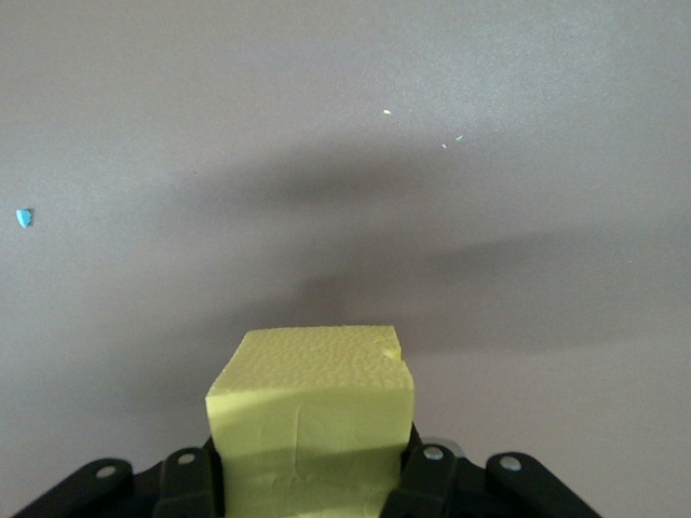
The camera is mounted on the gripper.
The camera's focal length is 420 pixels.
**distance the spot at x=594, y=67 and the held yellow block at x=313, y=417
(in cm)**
21.0 centimeters

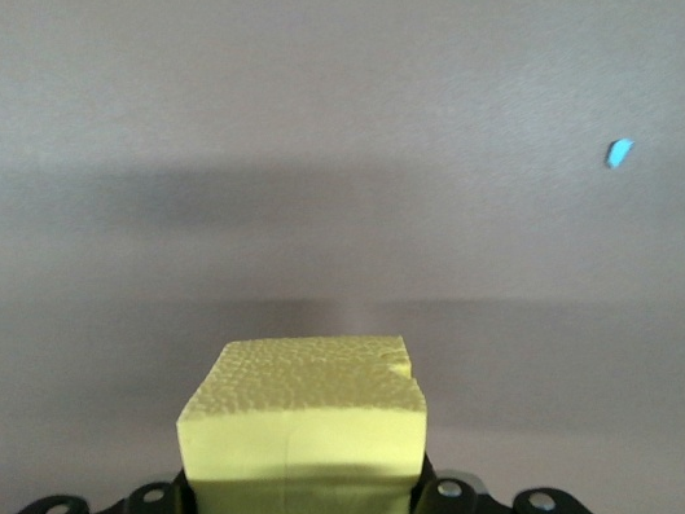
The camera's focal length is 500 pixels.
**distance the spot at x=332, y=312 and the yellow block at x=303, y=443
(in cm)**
13.1 centimeters

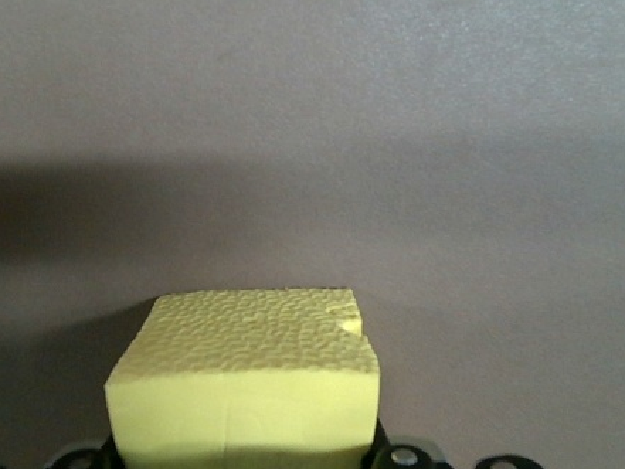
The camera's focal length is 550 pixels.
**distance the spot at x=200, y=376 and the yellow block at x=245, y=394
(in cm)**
1.0 centimeters

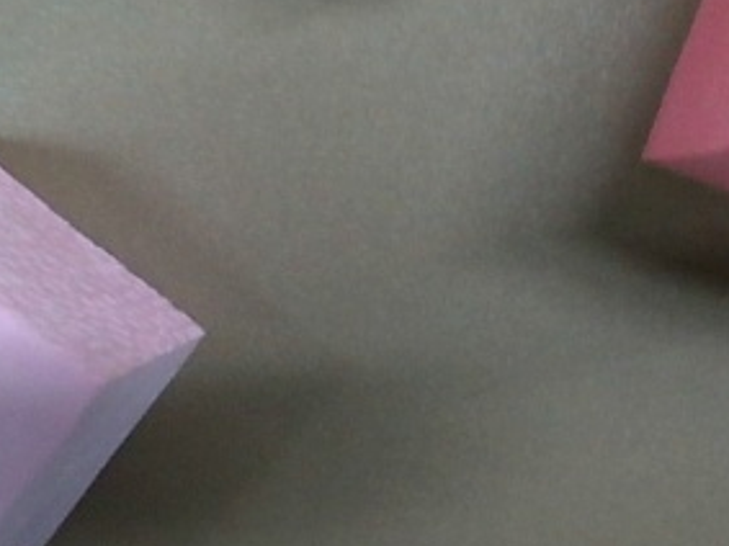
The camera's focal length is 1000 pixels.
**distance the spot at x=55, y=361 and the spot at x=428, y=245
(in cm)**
7.6 centimeters

